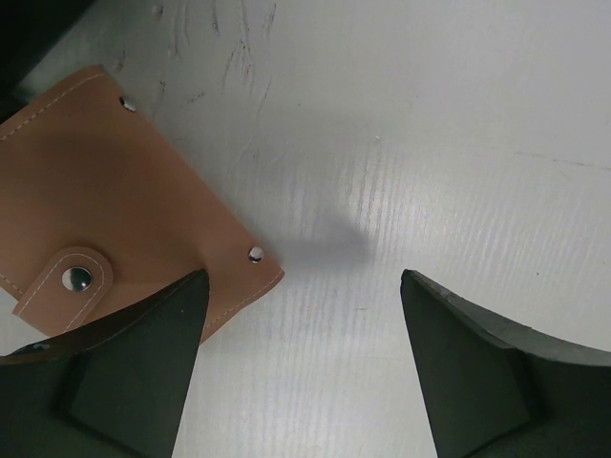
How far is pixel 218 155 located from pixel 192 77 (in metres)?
0.030

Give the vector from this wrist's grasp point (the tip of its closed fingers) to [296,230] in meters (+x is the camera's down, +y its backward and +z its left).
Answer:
(-0.019, -0.012, 0.003)

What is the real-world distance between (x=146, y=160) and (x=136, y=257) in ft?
0.117

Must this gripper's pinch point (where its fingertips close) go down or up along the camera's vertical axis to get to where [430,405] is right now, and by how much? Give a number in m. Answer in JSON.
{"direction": "down", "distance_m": 0.037}

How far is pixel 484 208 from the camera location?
0.565 feet

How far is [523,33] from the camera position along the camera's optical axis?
155 millimetres

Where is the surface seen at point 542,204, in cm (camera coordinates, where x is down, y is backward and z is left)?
(-1.4, -17.7, -11.2)

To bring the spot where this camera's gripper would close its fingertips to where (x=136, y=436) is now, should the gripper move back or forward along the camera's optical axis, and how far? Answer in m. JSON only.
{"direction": "back", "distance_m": 0.061}

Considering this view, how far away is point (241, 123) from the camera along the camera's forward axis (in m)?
0.147

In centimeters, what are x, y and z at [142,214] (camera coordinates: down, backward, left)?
(-0.8, -13.7, 6.1)

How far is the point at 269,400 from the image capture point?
18.1 cm

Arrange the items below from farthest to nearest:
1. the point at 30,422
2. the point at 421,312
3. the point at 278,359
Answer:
the point at 278,359, the point at 421,312, the point at 30,422

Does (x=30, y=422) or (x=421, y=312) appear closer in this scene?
(x=30, y=422)

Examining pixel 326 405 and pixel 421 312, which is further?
pixel 326 405

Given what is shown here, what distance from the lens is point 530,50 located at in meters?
0.157

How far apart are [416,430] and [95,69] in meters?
0.222

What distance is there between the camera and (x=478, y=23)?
151mm

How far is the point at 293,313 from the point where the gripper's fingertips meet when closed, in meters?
0.029

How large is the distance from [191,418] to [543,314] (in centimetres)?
18.5

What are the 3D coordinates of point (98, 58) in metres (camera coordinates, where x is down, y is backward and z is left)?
(-0.064, -0.134, 0.075)

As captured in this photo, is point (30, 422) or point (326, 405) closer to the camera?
point (30, 422)

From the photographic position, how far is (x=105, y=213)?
13.4 centimetres

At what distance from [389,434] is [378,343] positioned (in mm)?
56

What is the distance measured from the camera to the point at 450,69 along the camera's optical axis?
15.4 cm

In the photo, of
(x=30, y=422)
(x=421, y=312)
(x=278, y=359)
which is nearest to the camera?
(x=30, y=422)

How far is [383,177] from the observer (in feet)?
0.528

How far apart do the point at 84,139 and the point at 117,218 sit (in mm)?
29
